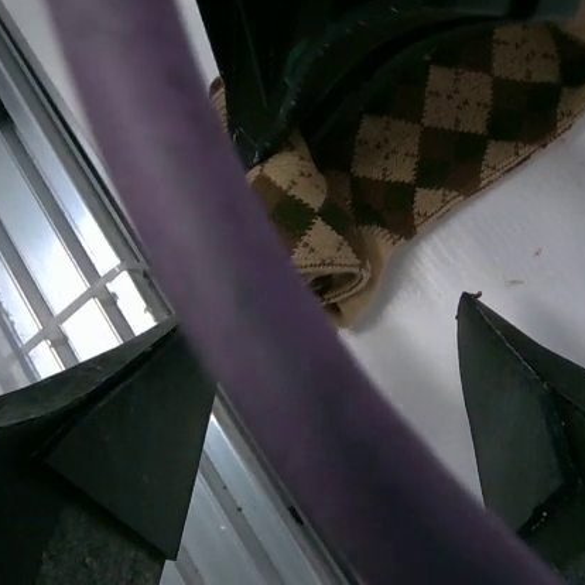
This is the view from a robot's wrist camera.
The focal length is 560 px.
Query: Is the fabric located at (489, 98) right of the gripper or left of it?
(A) left (B) right
Result: B
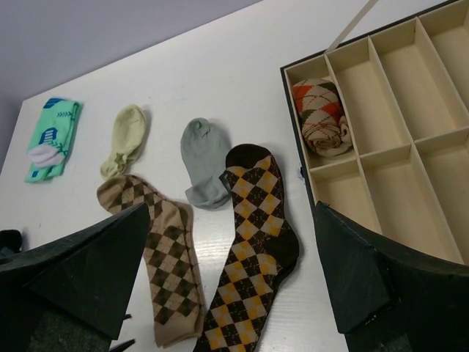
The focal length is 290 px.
Query: Is the black-framed wooden box located at (399, 76) right of the gripper or left of it?
(A) right (B) left
Result: A
